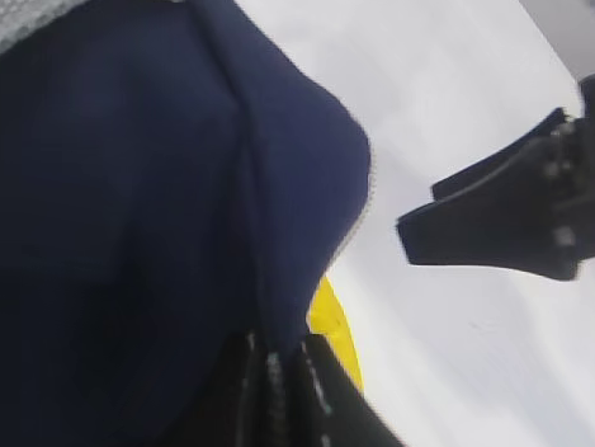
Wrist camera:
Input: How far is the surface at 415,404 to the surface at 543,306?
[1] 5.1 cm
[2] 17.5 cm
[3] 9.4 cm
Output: [2]
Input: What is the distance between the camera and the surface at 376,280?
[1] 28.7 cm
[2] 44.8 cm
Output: [2]
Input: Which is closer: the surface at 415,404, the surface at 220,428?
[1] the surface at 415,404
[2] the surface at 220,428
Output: [2]
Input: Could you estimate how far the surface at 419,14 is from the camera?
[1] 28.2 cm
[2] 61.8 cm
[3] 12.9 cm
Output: [2]
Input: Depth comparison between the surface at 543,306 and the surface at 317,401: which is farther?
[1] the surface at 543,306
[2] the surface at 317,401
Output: [1]
